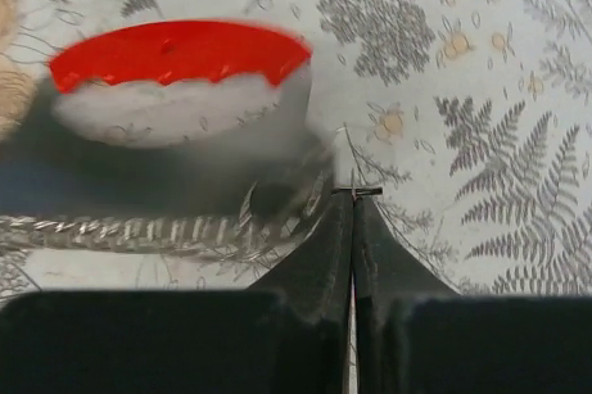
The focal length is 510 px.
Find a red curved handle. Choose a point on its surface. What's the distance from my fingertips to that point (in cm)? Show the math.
Where the fingertips would meet: at (354, 208), depth ≈ 14.9 cm
Red curved handle: at (165, 53), depth ≈ 22.3 cm
Ahead = object depth − fingertip depth = 22.3 − 14.9 = 7.4 cm
Right of the fingertips ≈ -8.5 cm
Down from the fingertips ≈ -6.0 cm
Distance = √(ahead² + right² + down²) = √(7.4² + (-8.5)² + (-6.0)²) = 12.8 cm
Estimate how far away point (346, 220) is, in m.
0.12
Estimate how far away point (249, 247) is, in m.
0.23
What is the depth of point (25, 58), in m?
0.21
